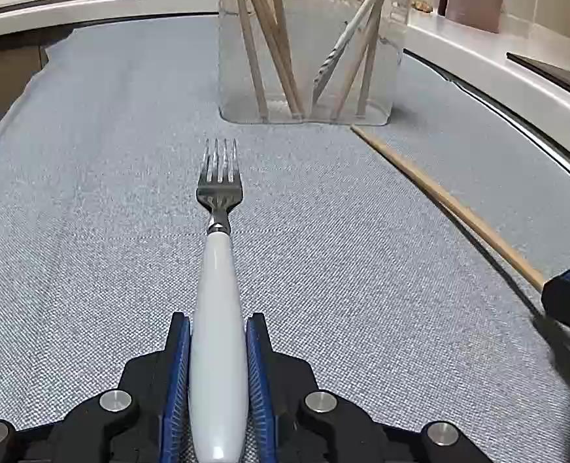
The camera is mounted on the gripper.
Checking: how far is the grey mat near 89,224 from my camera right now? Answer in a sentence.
From the viewpoint of this photo, the grey mat near 89,224 is 18.4 cm away.
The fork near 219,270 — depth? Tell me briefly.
The scene depth at the fork near 219,270 is 15.7 cm.
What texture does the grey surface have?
It has a fine, woven-looking speckled texture.
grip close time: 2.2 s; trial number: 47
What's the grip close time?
2.2 s
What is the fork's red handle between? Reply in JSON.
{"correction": "the fork's handle is white, not red", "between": "the gripper's fingers"}
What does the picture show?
A gripper is around the handle of a fork on a grey surface, with a thin wooden stick and a clear container of sticks nearby.
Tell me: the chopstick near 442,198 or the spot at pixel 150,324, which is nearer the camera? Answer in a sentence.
From the camera's viewpoint, the closer of the chopstick near 442,198 and the spot at pixel 150,324 is the spot at pixel 150,324.
